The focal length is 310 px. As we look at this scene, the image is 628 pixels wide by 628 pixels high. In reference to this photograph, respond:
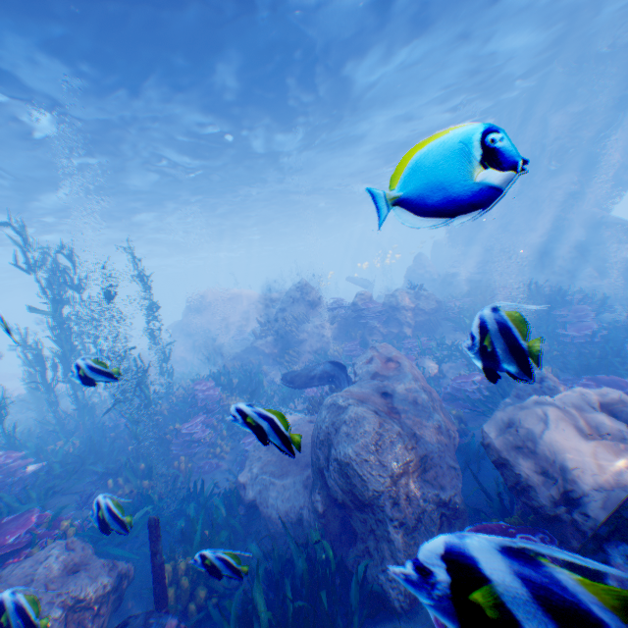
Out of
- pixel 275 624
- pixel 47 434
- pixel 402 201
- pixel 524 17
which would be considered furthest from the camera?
pixel 524 17

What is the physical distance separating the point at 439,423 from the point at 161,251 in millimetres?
44759

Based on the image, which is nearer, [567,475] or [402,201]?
[402,201]

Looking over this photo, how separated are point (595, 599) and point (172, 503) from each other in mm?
9419

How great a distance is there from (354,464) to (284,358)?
10.5 meters

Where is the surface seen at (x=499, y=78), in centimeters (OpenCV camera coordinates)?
(955, -1207, 1612)

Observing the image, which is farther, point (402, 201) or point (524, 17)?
point (524, 17)

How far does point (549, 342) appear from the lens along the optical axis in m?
10.8

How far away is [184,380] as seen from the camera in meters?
17.9

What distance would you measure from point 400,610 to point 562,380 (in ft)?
26.8

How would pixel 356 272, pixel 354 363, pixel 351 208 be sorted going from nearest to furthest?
pixel 354 363 < pixel 351 208 < pixel 356 272

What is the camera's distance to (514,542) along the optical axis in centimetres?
52

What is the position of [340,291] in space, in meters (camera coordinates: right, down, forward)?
(5.16, -4.22, 60.03)

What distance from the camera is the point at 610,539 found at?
2.48 metres

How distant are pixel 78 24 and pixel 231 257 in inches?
2171

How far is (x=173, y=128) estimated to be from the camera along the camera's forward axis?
48.2 ft

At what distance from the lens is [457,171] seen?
1.28 m

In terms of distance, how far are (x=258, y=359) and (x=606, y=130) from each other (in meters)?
21.9

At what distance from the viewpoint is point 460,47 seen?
13070mm

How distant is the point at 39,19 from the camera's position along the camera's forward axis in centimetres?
845

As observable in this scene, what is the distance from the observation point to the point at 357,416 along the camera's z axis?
5.63 metres

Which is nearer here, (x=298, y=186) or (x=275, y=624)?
(x=275, y=624)

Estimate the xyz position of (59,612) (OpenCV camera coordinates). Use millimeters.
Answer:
(-3377, 3962, 4164)
